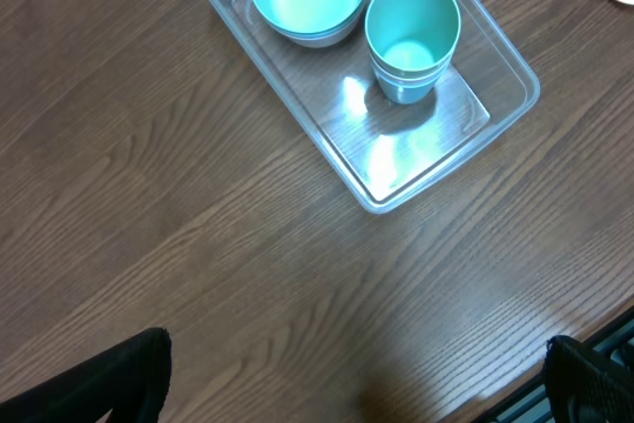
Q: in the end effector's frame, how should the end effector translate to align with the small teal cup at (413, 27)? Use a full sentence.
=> The alignment correction needed for the small teal cup at (413, 27) in the end effector's frame is 0.051 metres right and 0.071 metres up.
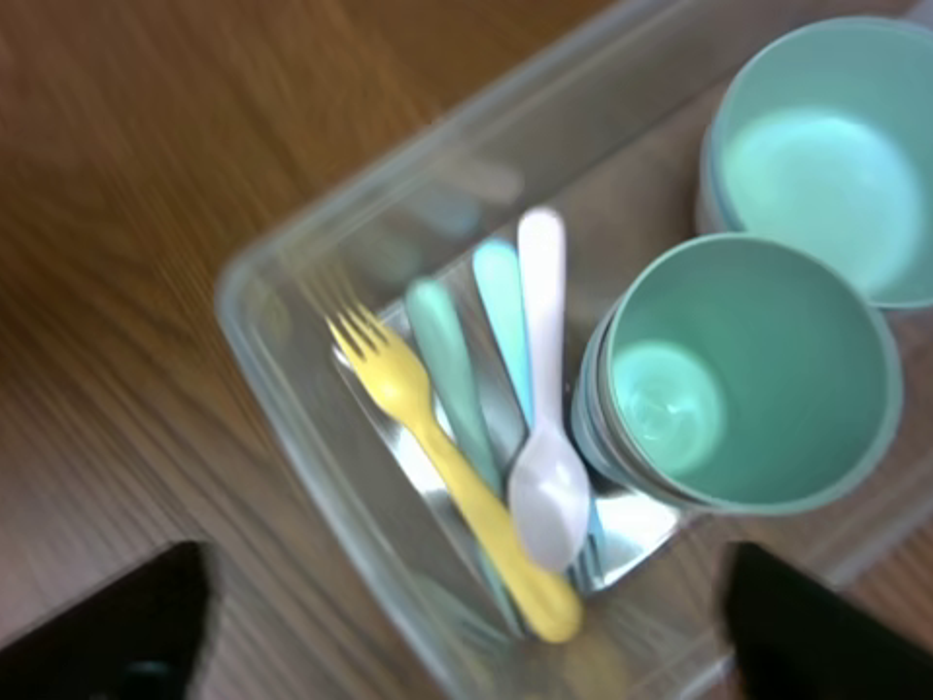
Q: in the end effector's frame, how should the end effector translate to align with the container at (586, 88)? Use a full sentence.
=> The alignment correction needed for the container at (586, 88) in the end effector's frame is 0.048 metres right and 0.061 metres up.
